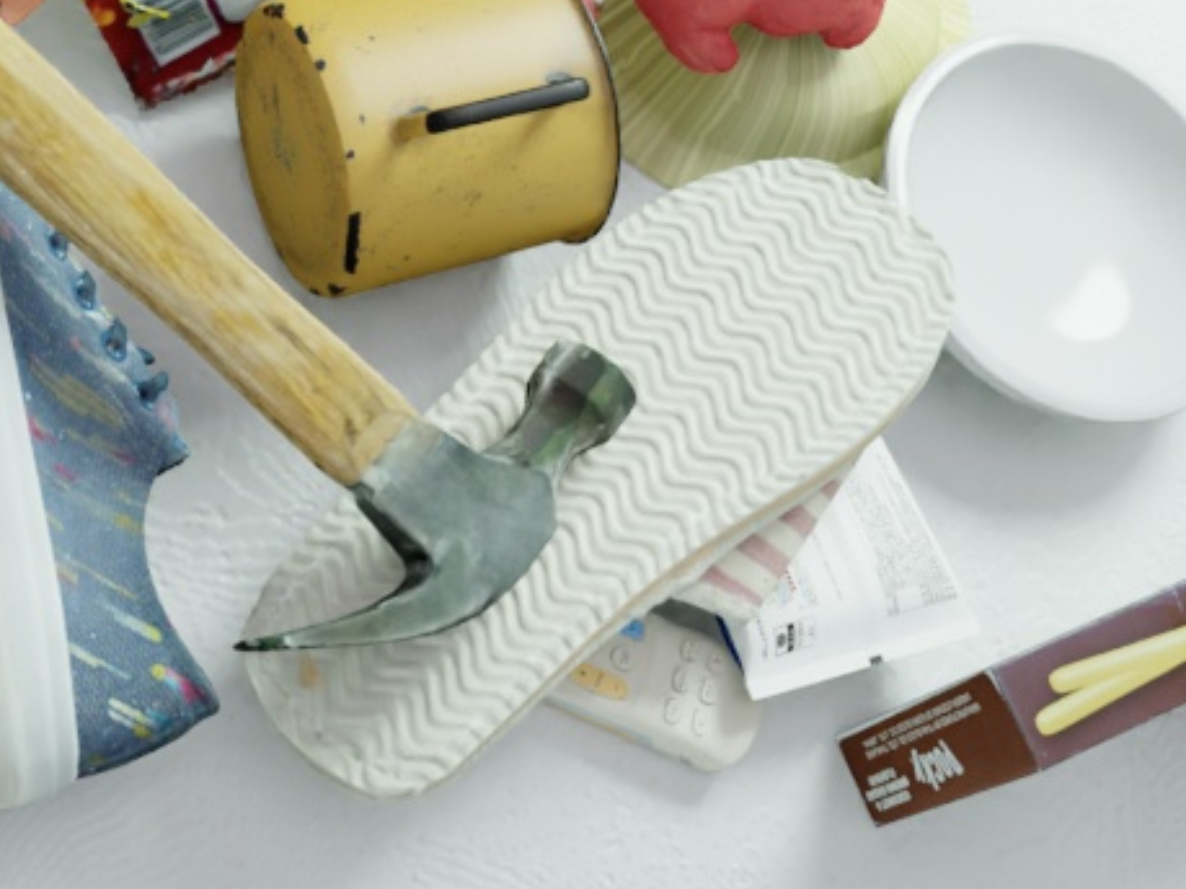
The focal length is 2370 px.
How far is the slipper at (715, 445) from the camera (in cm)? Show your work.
Edges: (262, 706), (905, 211)
Physical size across the view ≈ 25.1 cm
Size in the image = √((905 - 262)² + (706 - 211)²) = 811 px
Depth = focal length · physical size / size in the image = 2370 · 25.1 / 811 = 73.4 cm
